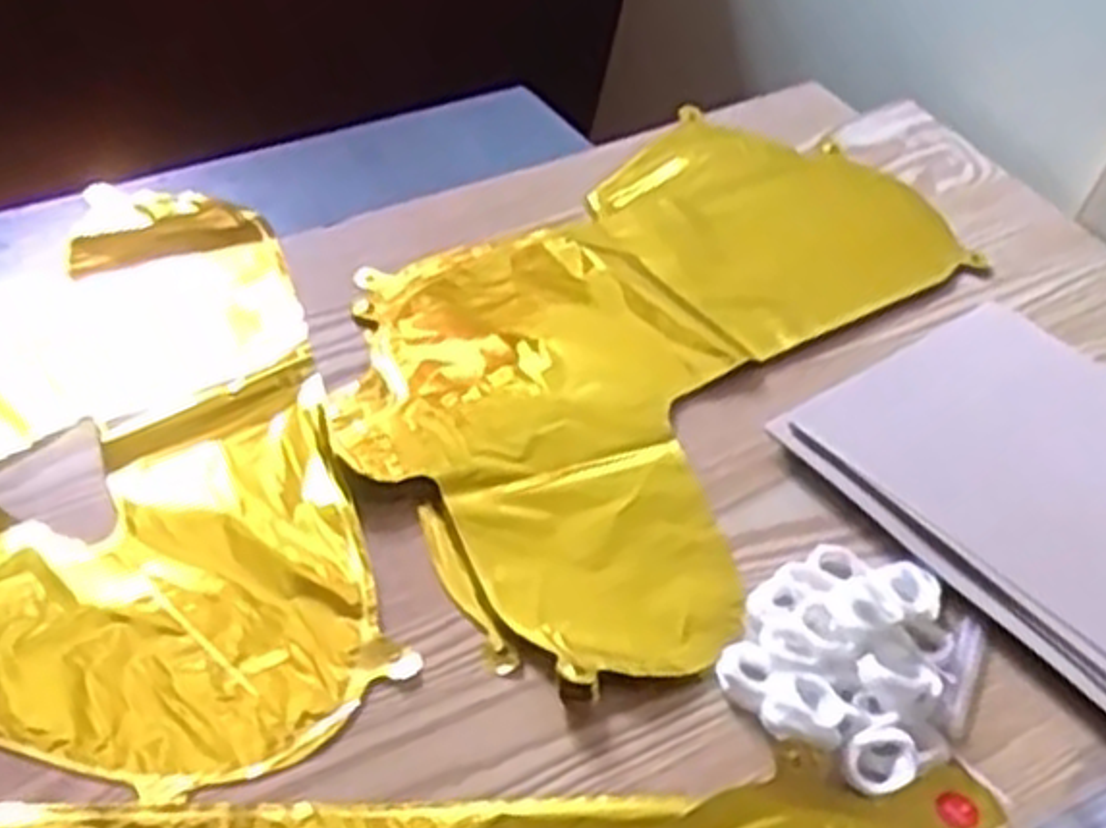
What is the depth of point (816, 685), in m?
0.504
